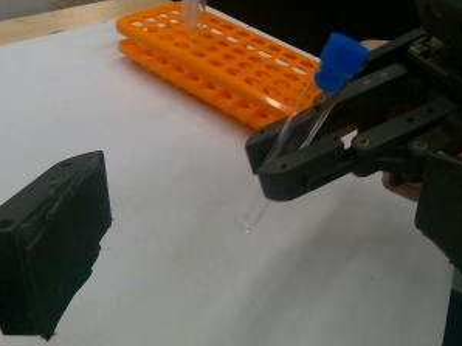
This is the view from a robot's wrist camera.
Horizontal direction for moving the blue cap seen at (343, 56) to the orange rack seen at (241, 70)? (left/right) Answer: left
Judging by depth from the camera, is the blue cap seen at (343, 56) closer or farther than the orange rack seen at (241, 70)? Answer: closer
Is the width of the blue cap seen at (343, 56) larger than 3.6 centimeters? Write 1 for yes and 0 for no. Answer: 0
